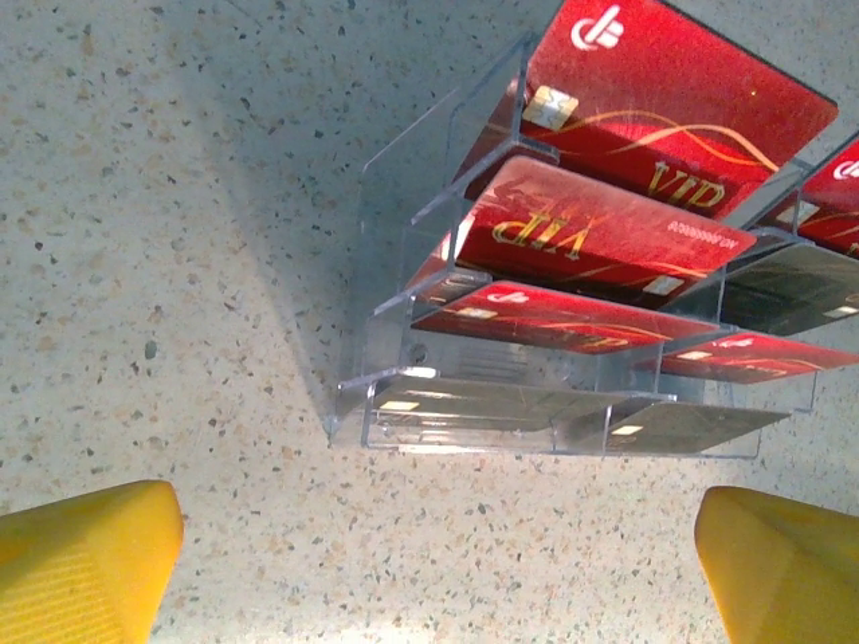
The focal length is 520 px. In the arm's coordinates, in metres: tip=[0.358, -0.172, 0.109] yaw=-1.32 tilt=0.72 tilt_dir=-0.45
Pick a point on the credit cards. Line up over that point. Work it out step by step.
Credit cards: at (610, 228)
Where the gripper would land: (299, 434)
Offset right in the image ≈ 0.057 m
Offset up in the image ≈ 0.060 m
Image right, in the arm's axes = (cos(yaw), sin(yaw)) = (cos(-1.32), sin(-1.32)) = (0.248, -0.969)
Image up, in the arm's axes = (-sin(yaw), cos(yaw)) = (0.969, 0.248)
Move = offset right · image right + offset up · image up = 0.057 · (0.248, -0.969) + 0.060 · (0.969, 0.248) = (0.072, -0.040) m
Target = tip + move = (0.358, -0.172) + (0.072, -0.040) = (0.430, -0.212) m
Distance to move = √(0.072² + (-0.040)²) = 0.082 m
Lined up already (within 0.02 m)? 0.082 ≥ 0.02, so no
